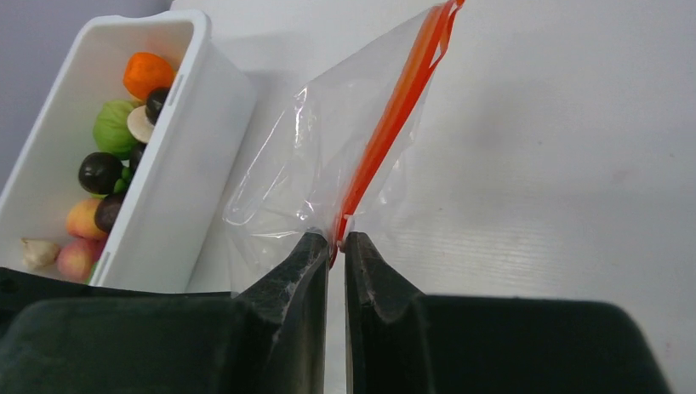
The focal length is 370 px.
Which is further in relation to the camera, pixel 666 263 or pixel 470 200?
pixel 470 200

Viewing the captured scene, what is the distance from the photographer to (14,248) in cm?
53.6

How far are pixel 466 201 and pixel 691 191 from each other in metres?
0.18

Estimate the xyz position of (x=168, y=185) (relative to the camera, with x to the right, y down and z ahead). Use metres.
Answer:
(-0.212, -0.013, 0.430)

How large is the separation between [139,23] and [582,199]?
1.893 feet

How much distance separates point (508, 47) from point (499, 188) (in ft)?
0.54

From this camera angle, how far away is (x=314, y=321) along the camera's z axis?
0.337 ft

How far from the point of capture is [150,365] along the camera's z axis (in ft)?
0.10

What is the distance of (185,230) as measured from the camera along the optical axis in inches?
18.60

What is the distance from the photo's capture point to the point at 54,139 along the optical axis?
56.0cm

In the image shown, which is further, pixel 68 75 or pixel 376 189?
pixel 68 75

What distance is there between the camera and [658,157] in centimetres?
31.5

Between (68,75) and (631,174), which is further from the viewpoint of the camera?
(68,75)

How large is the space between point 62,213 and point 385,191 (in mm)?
538

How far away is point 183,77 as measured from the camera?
406mm

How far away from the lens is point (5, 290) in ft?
0.55

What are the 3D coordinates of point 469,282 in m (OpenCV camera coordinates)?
(0.117, 0.083, 0.355)

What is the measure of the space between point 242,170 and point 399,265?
0.884ft

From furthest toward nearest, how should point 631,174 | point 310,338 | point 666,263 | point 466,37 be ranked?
point 466,37 → point 631,174 → point 666,263 → point 310,338

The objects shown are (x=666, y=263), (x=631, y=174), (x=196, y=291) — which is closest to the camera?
(x=666, y=263)

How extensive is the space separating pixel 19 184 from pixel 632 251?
0.77 metres

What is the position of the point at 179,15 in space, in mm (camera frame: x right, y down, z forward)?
(-209, -224, 446)

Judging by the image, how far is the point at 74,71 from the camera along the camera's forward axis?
554 mm
